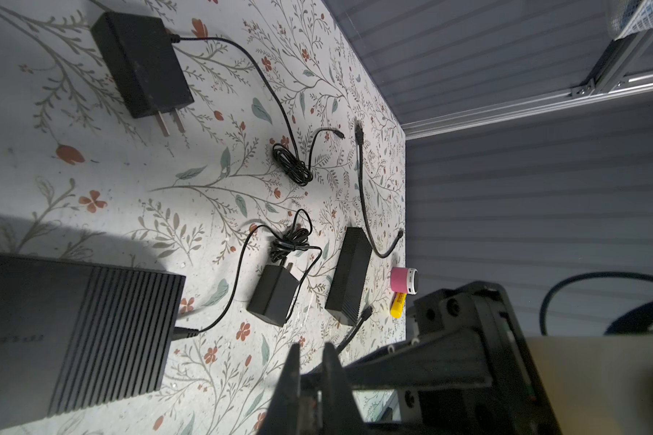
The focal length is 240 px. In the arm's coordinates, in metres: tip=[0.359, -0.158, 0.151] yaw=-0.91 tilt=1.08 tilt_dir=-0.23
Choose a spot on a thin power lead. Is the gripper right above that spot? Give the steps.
Thin power lead: at (185, 334)
Where the gripper would land: (167, 317)
Gap right in the image ≈ 0.018 m
Gap up in the image ≈ -0.016 m
Image right, in the arm's axes = (cos(yaw), sin(yaw)) = (cos(-0.91), sin(-0.91)) = (0.614, -0.790)
Image up, in the arm's axes = (-sin(yaw), cos(yaw)) = (0.790, 0.614)
Move = gap right × image right + gap up × image up = 0.018 × (0.614, -0.790) + (-0.016) × (0.790, 0.614) = (-0.002, -0.024) m
New position = tip + move = (0.359, -0.158) + (-0.002, -0.024) = (0.357, -0.182) m
Length of the move = √((-0.002)² + (-0.024)²) = 0.024 m
Lined up (within 0.02 m)? 0.024 ≥ 0.02, so no
